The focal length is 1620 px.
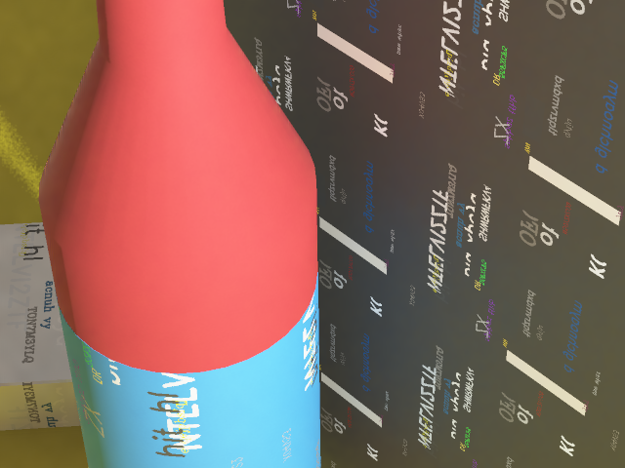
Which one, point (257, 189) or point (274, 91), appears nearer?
point (257, 189)

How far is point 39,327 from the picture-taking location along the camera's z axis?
0.616m

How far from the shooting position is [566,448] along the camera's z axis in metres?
0.467

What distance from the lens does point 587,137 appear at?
15.27 inches

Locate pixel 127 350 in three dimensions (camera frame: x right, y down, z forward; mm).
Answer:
(-50, 32, 440)

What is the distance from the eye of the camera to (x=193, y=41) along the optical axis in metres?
0.391

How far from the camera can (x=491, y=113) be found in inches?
16.15

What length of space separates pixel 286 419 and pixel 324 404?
89mm

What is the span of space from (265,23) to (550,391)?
0.436ft

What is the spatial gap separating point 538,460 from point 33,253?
0.247 meters

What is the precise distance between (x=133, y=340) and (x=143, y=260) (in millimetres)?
31

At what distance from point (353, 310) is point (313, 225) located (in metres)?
0.078

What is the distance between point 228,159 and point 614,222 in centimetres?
9.8

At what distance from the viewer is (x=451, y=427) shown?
0.510m

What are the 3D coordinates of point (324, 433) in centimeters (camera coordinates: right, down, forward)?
(0.4, 7.1, 57.9)

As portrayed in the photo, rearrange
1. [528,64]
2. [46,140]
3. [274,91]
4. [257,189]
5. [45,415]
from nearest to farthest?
[528,64]
[257,189]
[274,91]
[45,415]
[46,140]

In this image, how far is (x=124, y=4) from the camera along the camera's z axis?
382 millimetres

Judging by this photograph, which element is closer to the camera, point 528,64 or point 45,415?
point 528,64

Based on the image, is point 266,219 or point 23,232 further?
point 23,232

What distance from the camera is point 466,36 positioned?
40.1cm

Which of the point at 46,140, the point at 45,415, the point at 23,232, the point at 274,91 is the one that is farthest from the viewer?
the point at 46,140

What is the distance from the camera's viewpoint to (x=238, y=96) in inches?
16.07

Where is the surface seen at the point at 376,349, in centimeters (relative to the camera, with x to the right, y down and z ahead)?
(2.1, 3.7, 51.9)
